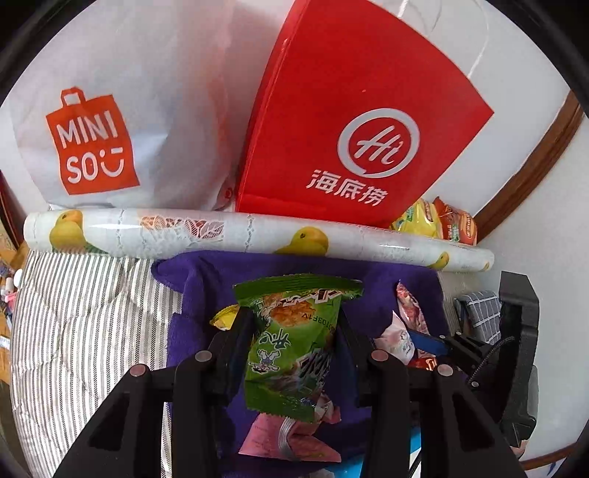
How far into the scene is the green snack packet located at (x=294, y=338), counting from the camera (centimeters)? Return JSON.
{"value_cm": 9.4}
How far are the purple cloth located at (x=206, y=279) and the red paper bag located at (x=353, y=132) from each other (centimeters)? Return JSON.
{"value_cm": 18.5}
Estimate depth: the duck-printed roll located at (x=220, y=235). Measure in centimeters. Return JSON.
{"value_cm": 19.0}
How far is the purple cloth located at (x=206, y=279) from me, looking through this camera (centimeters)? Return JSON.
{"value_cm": 19.2}
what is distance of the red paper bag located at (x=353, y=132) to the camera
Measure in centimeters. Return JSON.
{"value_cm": 17.3}
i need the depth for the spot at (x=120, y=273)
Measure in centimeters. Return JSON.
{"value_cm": 18.9}
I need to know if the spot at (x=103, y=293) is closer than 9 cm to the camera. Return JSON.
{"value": false}
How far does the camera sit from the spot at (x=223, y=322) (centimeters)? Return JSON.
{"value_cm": 18.2}
